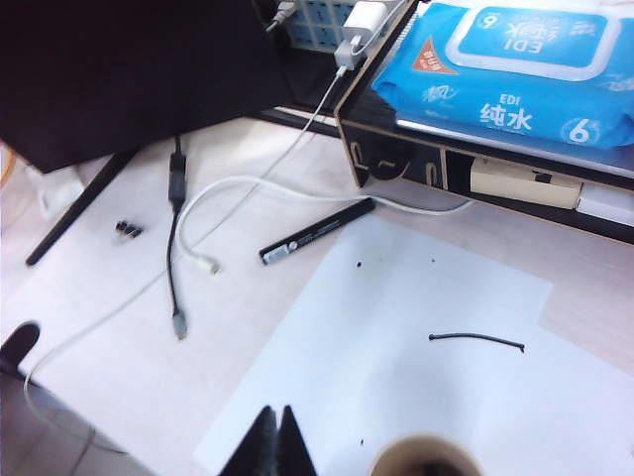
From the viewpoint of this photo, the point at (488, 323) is 40.7 centimetres away.
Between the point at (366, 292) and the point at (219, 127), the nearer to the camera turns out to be the point at (366, 292).
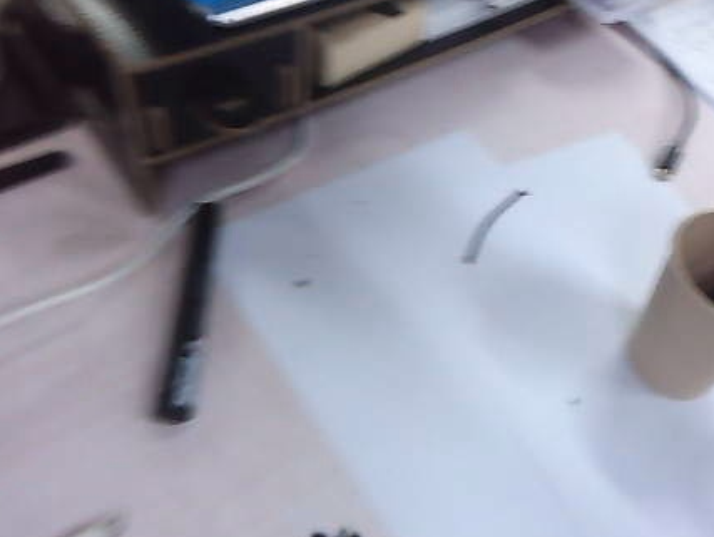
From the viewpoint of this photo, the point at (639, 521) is 37.9 centimetres away.
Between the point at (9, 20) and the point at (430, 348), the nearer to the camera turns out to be the point at (430, 348).
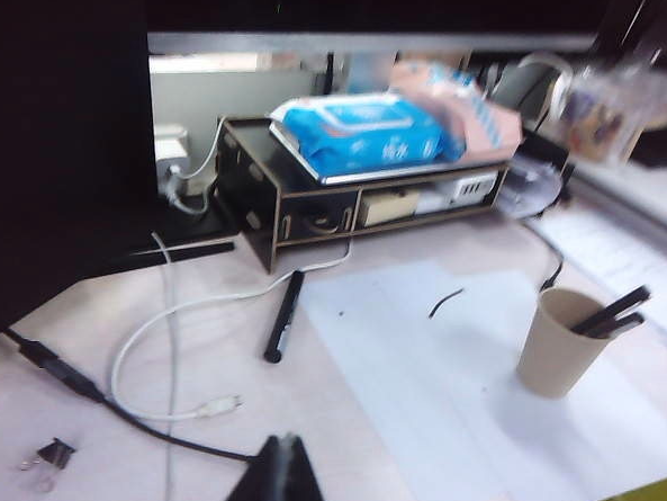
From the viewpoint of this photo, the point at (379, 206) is 64.9 centimetres away.
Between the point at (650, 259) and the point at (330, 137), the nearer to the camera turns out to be the point at (330, 137).
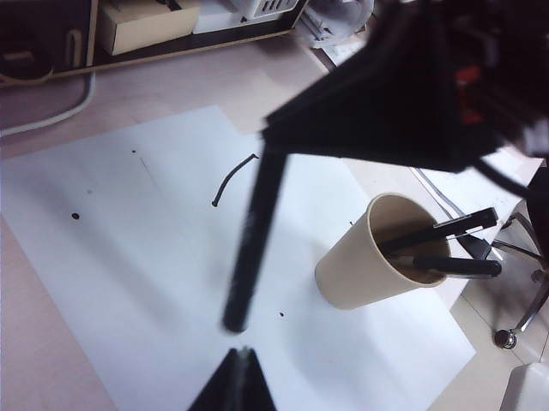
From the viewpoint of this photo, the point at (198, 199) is 33.2 centimetres away.
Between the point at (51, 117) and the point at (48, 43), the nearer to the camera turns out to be the point at (48, 43).
